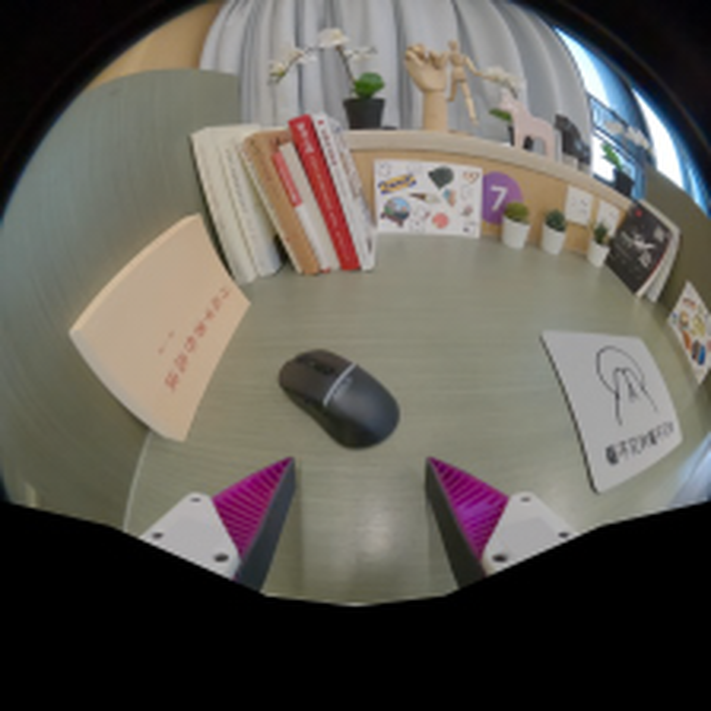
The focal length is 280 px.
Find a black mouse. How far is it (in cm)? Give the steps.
Pixel: (347, 401)
Edges: (318, 418), (362, 373)
Size in pixels = √((362 − 318)² + (418 − 373)²) = 63 px
Actual size ≈ 4.8 cm
Distance = focal length × actual size ÷ size in pixels = 280 × 4.8 ÷ 63 = 21.3 cm
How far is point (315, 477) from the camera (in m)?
0.194
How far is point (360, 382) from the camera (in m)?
0.210
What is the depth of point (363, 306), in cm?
33.5
